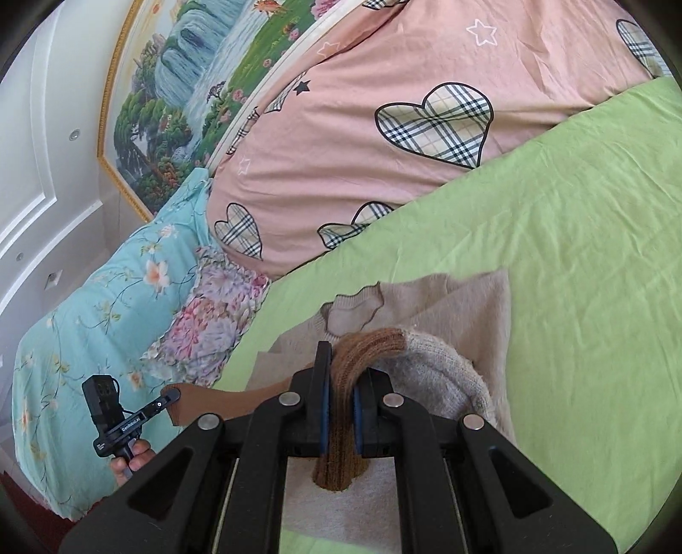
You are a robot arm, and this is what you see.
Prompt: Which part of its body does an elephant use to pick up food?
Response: Its trunk.

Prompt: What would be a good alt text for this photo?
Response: A gripper holds part of a knitted garment above a bed while another hand-held gripper pulls a sleeve from the left.

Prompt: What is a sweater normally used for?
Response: Keeping the upper body warm.

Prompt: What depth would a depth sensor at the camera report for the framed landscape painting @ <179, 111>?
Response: ~0.756 metres.

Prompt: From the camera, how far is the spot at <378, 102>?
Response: ~0.381 metres.

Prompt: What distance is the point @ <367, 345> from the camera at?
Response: ~0.097 metres.

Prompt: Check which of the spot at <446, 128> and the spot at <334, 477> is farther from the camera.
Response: The spot at <446, 128>.

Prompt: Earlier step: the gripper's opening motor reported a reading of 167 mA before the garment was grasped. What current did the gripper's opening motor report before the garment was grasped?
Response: The motor reported 167 mA.

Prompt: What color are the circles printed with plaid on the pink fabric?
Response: The plaid shapes are hearts, not circles.

